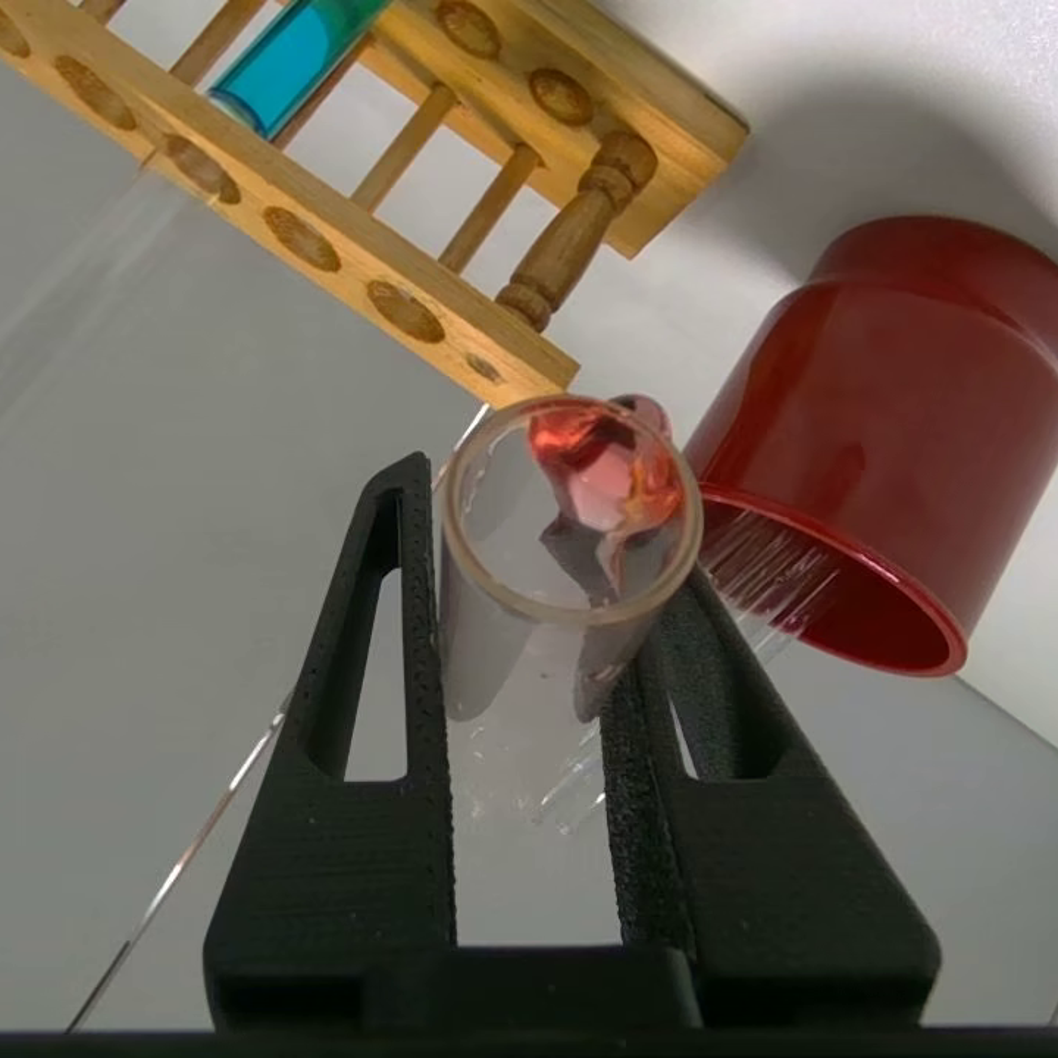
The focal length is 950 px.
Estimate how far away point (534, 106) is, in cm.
25.4
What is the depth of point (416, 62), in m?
0.265
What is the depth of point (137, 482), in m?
0.412
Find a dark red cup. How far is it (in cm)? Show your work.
Position in the image: (885, 431)
Opposite edges: (740, 360), (1038, 500)
Size in the image = √((1038 − 740)² + (500 − 360)²) = 329 px
Physical size ≈ 7.3 cm
Depth = focal length × physical size / size in the image = 950 × 7.3 / 329 = 21.1 cm
